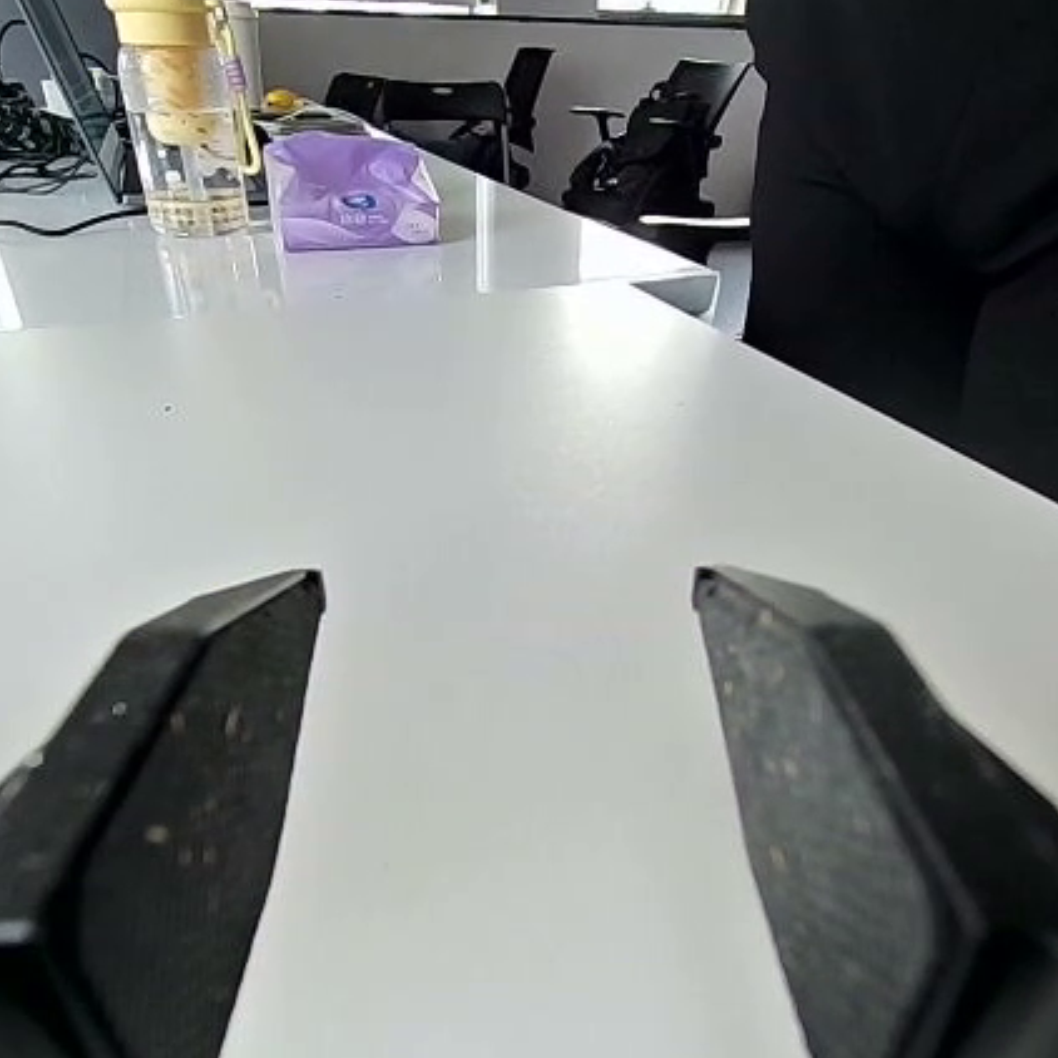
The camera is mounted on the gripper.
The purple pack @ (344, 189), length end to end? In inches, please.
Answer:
4.7 in
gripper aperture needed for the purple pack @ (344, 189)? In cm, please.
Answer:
8.2 cm
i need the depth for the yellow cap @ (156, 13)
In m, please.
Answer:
0.512 m
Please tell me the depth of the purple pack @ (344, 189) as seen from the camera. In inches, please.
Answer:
22.0 in
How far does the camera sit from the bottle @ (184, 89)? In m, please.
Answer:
0.542 m
